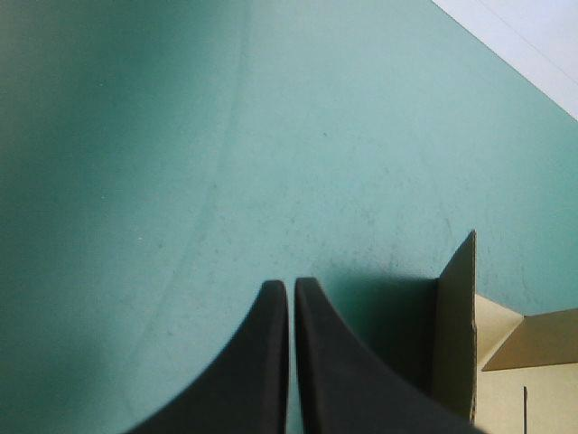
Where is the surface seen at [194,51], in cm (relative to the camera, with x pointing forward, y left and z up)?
(32.5, 6.6, 10.4)

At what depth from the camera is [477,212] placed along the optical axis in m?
0.44

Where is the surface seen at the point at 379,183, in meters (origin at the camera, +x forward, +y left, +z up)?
(0.383, -0.081, 0.010)

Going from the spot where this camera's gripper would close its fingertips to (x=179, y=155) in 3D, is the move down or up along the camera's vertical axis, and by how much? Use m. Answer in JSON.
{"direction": "up", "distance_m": 0.057}

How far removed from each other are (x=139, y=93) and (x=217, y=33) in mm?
87

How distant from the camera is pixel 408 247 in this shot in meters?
0.38

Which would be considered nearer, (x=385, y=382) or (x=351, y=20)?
(x=385, y=382)

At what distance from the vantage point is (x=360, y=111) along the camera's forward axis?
1.309ft

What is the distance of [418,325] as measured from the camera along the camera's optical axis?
0.35 m

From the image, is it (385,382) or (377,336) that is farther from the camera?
(377,336)

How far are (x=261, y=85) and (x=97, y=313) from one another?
0.659 feet

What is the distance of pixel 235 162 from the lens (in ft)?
1.03

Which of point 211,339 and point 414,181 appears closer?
point 211,339

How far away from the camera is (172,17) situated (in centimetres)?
32.4

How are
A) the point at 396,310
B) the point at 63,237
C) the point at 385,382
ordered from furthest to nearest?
the point at 396,310, the point at 63,237, the point at 385,382

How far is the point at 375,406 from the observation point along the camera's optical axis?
6.4 cm

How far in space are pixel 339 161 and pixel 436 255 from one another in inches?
4.79

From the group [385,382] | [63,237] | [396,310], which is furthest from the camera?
[396,310]

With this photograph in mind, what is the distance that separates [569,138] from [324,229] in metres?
0.44

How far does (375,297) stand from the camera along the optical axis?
0.34m

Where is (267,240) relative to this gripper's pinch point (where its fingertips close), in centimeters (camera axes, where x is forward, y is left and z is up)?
(18.7, 1.4, 0.0)

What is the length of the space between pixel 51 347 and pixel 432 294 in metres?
0.28

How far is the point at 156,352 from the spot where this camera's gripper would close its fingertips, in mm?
157

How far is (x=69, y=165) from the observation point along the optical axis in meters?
0.26

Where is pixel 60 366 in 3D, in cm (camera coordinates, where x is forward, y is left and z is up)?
(22.2, 11.1, -8.5)

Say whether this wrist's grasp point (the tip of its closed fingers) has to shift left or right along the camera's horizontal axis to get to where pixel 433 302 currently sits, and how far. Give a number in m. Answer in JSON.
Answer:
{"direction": "right", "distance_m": 0.121}

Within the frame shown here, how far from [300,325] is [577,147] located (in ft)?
2.08
